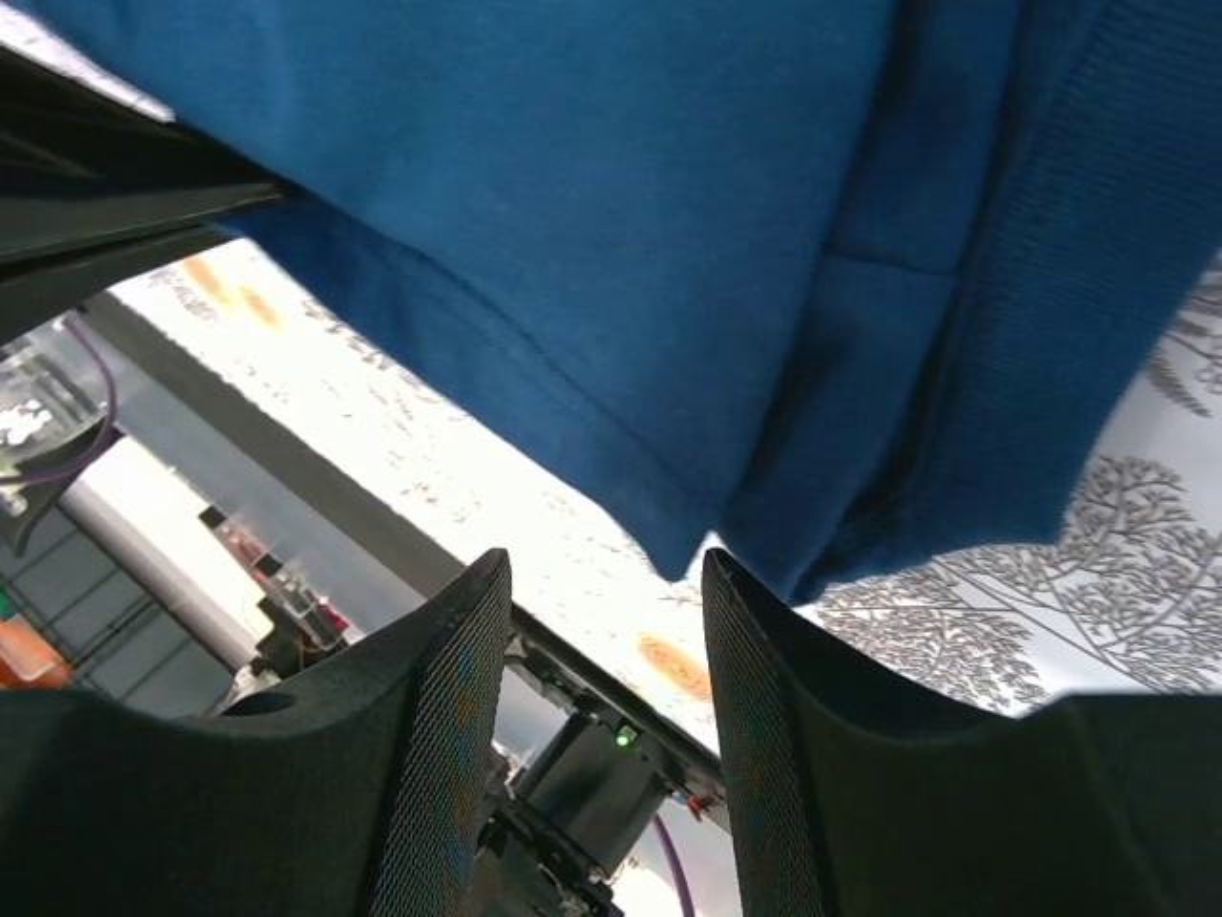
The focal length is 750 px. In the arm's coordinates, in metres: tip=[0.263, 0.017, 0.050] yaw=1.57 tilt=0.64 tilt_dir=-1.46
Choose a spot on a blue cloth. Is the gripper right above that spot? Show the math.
Blue cloth: pixel (812, 277)
Where the gripper would land: (648, 512)
Offset right in the picture ≈ 0.017 m
Offset up in the picture ≈ 0.061 m
Picture right, in the arm's axes = (cos(yaw), sin(yaw)) = (cos(1.57), sin(1.57)) = (0.001, 1.000)
Picture up, in the arm's axes = (-sin(yaw), cos(yaw)) = (-1.000, 0.001)
Move = offset right × picture right + offset up × picture up = 0.017 × (0.001, 1.000) + 0.061 × (-1.000, 0.001) = (-0.061, 0.017) m
New position = tip + move = (0.263, 0.017) + (-0.061, 0.017) = (0.202, 0.034) m
Length of the move = √((-0.061)² + 0.017²) = 0.063 m
Lined up (within 0.02 m)? 0.063 ≥ 0.02, so no
